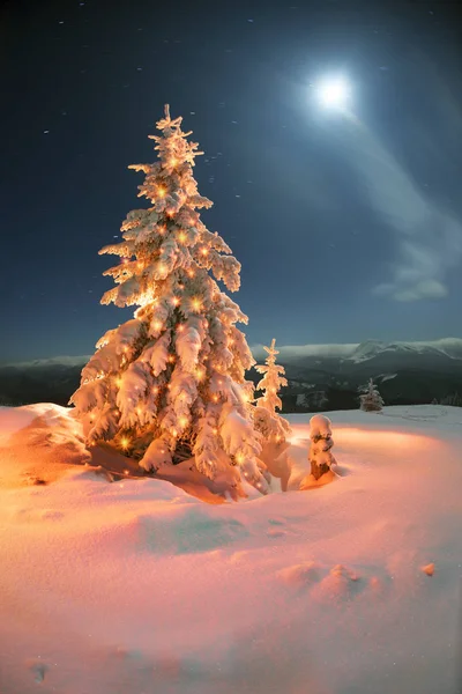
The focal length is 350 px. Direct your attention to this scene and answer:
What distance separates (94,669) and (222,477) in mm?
6989

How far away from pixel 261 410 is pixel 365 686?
36.4 feet

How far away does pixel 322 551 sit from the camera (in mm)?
5508

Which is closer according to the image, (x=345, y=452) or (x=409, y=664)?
(x=409, y=664)

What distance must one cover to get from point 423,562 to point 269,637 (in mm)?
2870

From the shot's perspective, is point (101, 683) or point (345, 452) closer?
point (101, 683)

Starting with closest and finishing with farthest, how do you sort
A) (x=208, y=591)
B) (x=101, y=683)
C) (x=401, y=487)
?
(x=101, y=683) < (x=208, y=591) < (x=401, y=487)

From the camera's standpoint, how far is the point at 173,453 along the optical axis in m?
10.6

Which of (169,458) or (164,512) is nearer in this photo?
(164,512)

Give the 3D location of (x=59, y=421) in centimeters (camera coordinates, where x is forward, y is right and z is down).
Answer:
(1127, -548, 238)

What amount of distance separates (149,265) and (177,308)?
5.14 ft

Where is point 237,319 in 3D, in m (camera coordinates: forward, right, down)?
(11.37, 0.20, -0.87)

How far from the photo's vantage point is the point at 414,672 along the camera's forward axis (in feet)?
10.8

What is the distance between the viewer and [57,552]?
189 inches

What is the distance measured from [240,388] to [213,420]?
4.85 ft

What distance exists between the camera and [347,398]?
261 feet

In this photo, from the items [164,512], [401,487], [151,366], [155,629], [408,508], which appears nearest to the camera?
[155,629]

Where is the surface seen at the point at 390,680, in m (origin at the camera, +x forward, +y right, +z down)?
(3.21, 1.46, 3.03)

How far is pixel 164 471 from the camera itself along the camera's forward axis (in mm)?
9875

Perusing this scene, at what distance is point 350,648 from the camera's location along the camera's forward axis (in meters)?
3.52

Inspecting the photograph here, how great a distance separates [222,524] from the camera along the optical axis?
6078 millimetres

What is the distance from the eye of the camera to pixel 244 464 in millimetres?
10062

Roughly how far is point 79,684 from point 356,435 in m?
16.1
